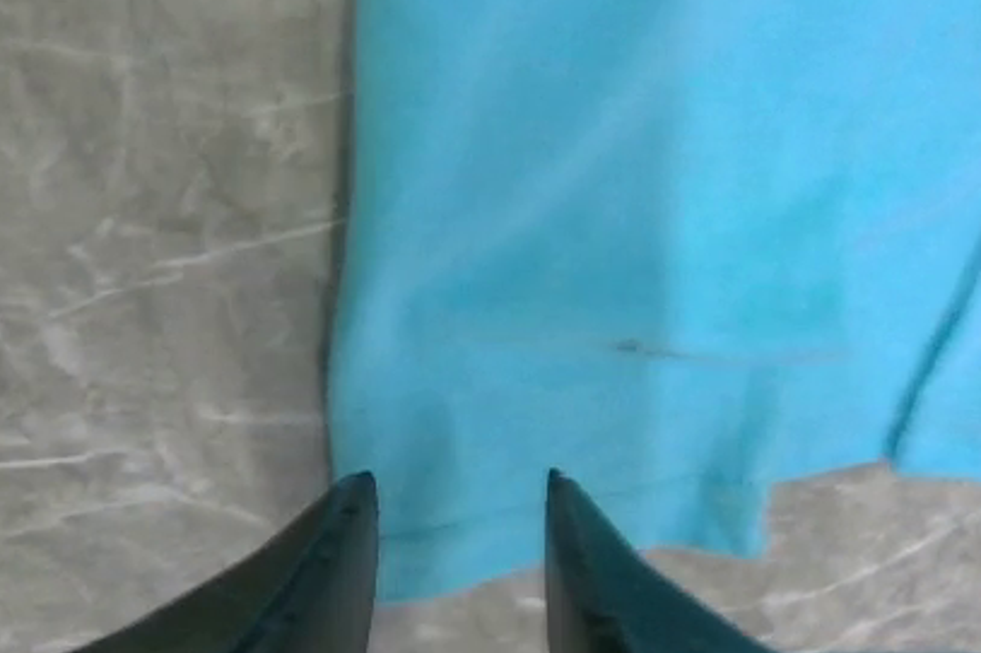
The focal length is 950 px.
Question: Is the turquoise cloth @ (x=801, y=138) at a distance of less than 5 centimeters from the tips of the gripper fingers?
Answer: No.

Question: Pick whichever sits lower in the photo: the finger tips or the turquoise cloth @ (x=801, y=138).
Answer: The finger tips.

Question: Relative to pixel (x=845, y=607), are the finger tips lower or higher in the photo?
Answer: Higher.

